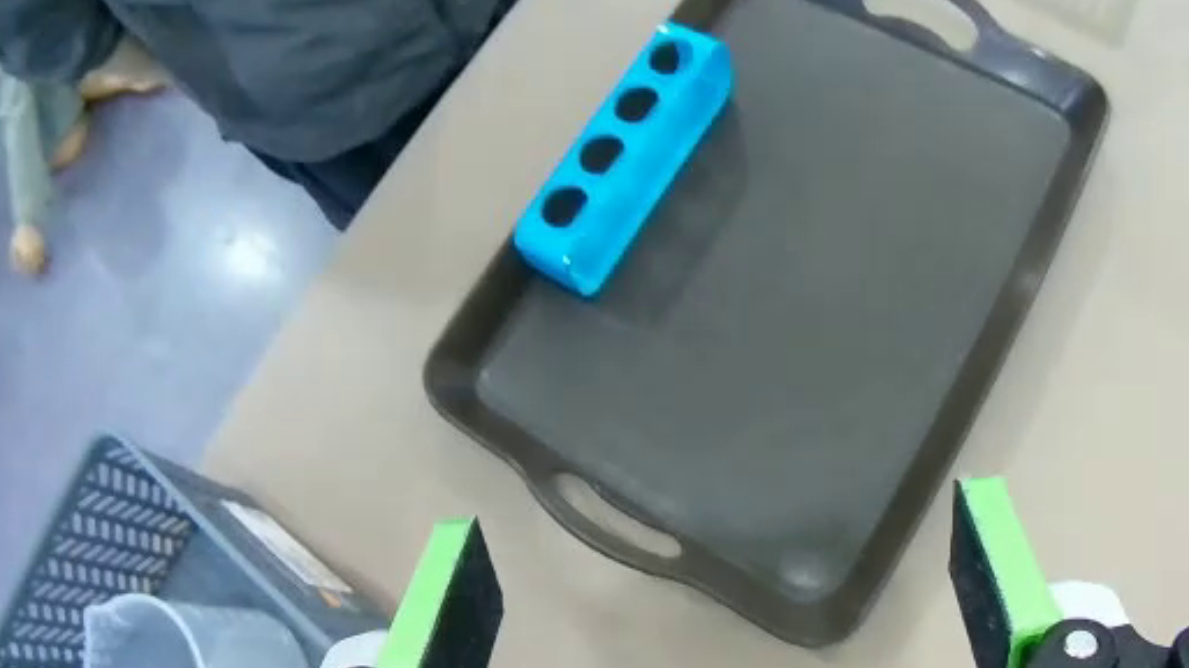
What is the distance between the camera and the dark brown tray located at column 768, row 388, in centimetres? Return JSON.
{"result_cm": 47.3}

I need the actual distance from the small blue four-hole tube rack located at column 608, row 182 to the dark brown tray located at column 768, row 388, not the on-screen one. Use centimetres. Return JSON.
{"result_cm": 14.8}

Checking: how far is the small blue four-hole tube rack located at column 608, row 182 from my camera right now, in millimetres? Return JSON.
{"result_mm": 472}

